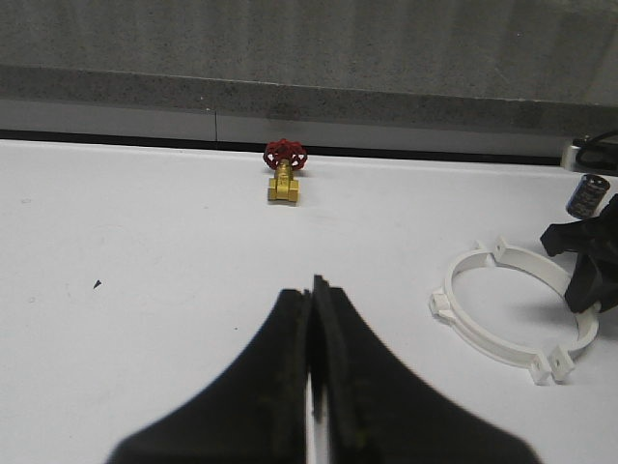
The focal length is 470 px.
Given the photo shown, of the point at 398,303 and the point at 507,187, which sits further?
the point at 507,187

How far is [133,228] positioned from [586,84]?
1.870 ft

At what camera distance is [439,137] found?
24.42 inches

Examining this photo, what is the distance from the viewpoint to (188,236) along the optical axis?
1.577 ft

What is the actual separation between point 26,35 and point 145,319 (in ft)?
1.374

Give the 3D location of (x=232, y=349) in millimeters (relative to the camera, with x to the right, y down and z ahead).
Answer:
(-63, 112, 383)

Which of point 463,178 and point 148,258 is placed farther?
point 463,178

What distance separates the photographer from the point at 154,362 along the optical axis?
367 millimetres

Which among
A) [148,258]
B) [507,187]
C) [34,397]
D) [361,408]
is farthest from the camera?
[507,187]

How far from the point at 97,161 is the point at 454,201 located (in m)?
0.428

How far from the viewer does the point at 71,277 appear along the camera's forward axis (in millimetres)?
425

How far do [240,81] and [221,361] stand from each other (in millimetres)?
320

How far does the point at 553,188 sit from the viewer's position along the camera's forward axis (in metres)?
0.613

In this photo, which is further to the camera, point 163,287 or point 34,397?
point 163,287

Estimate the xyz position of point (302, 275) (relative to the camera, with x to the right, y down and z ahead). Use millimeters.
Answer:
(-7, 63, 455)

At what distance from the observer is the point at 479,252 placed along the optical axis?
47.6 cm

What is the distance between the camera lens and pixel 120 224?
19.06 inches

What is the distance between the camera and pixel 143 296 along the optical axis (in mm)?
416

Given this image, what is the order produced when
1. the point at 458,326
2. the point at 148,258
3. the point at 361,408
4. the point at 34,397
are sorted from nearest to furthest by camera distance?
the point at 361,408
the point at 34,397
the point at 458,326
the point at 148,258

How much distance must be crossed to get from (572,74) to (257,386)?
0.690m

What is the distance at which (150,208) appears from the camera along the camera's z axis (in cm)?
50.9

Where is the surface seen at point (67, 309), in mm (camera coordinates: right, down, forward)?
(-202, 83, 398)

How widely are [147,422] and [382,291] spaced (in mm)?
228
